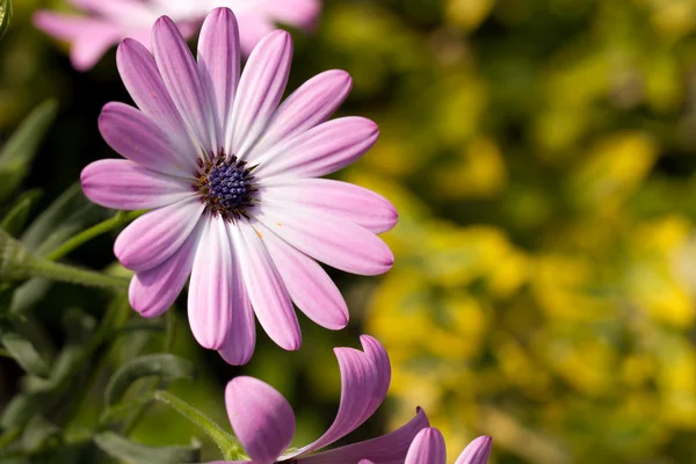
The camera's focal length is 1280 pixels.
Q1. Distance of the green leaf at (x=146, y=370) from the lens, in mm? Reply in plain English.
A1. The green leaf at (x=146, y=370) lies at roughly 242 mm from the camera.

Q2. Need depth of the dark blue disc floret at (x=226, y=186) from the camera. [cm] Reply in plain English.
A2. The dark blue disc floret at (x=226, y=186) sits 23.0 cm from the camera.

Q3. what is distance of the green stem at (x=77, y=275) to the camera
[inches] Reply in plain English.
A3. The z-distance from the camera to the green stem at (x=77, y=275) is 9.1 in.

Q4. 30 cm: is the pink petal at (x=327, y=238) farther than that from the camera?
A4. No.

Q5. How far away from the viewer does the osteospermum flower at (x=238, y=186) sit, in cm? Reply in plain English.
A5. From the viewpoint of this photo, the osteospermum flower at (x=238, y=186) is 23.4 cm away.

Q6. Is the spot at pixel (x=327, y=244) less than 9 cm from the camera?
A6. No.

